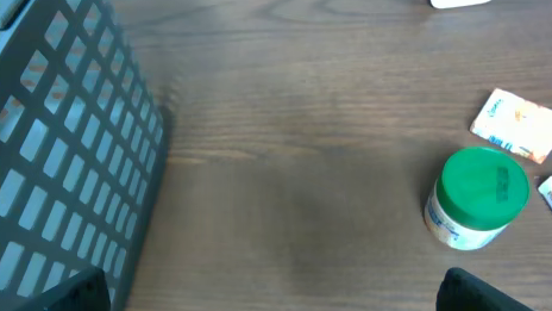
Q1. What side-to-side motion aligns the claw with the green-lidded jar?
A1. 167 mm right

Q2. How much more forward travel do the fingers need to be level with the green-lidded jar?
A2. 191 mm

